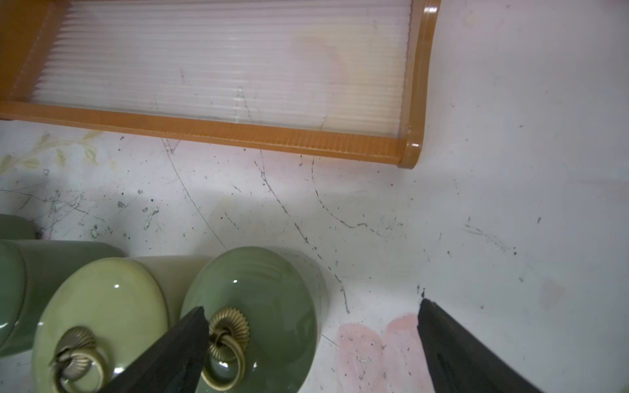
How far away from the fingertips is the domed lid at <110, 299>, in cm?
Around 10.4 cm
